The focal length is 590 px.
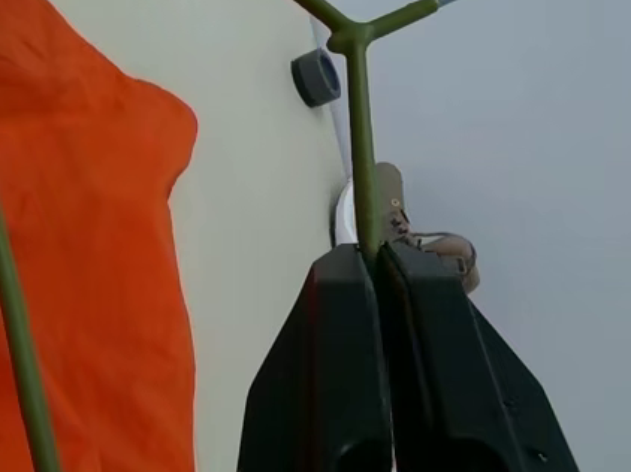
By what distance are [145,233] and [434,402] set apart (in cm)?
27.9

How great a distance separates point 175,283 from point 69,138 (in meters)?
0.10

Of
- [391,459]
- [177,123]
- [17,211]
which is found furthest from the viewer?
[177,123]

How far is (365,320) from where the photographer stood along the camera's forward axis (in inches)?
2.81

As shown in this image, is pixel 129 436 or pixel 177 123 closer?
pixel 129 436

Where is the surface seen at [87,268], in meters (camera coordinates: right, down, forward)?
(-0.109, 0.015, 0.276)

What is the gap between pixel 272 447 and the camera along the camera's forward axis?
2.48 inches

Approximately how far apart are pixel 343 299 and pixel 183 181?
0.33m

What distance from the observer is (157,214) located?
334 mm

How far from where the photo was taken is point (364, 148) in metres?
0.10

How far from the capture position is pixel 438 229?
689mm

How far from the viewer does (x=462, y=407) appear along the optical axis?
6.2 centimetres

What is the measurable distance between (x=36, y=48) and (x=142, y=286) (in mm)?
131

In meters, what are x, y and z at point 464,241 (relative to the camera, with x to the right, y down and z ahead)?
(0.149, 0.005, 0.583)

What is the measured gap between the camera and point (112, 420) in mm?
266

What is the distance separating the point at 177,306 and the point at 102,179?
0.265ft

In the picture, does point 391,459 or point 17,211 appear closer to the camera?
point 391,459

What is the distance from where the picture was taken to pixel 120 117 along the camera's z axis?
329 mm

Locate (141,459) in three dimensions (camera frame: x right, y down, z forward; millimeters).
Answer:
(-81, 104, 273)

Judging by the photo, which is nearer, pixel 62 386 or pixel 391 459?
pixel 391 459

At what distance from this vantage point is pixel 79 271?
10.71 inches

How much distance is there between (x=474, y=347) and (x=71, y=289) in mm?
236

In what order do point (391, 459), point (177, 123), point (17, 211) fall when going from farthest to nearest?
point (177, 123), point (17, 211), point (391, 459)
